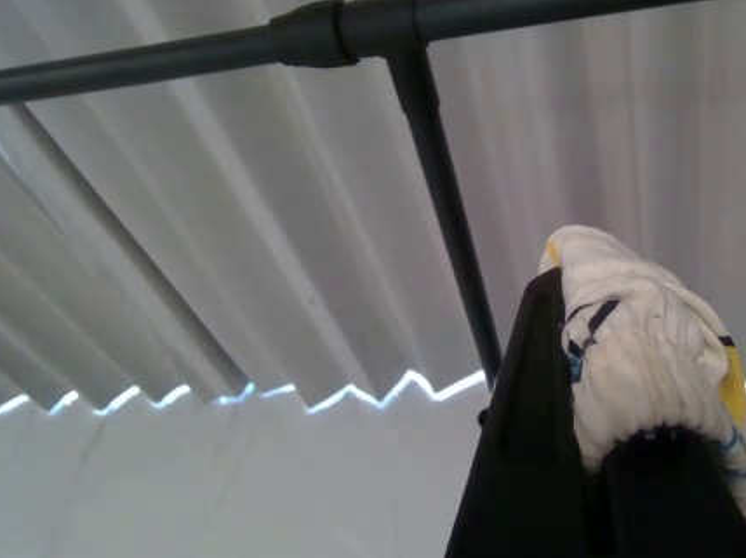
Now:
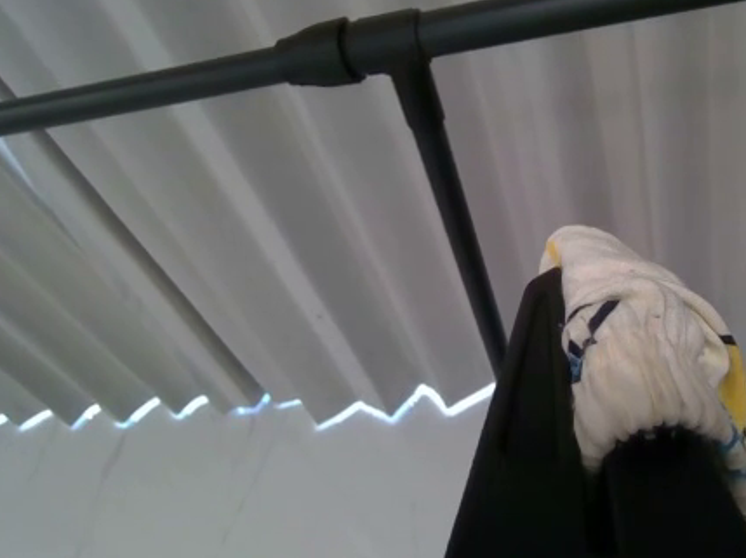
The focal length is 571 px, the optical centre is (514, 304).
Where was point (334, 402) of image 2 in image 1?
[324, 386]
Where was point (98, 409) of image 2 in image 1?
[76, 395]
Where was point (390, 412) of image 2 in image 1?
[379, 397]
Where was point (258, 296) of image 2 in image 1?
[244, 284]
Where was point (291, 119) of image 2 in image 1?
[287, 103]
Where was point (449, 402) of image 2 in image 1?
[437, 387]
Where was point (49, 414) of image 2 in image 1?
[26, 399]
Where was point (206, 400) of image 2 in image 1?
[187, 389]
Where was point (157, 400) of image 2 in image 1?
[137, 389]
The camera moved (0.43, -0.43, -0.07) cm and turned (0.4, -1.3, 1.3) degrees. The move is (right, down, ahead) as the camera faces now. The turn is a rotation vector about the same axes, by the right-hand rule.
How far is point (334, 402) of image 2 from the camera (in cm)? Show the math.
In image 1: (324, 386)
Lens distortion: small
Without the rotation = (324, 386) rotated by (-0.4, 1.3, -1.3) degrees = (340, 394)
Disparity in y = 394 - 402 = -8 px, too small to triangulate
Depth ≈ 152.4 cm
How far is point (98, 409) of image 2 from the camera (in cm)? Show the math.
In image 1: (76, 395)
Lens distortion: small
Without the rotation = (76, 395) rotated by (-0.4, 1.3, -1.3) degrees = (98, 407)
Disparity in y = 407 - 409 = -2 px, too small to triangulate
Depth ≈ 170.5 cm
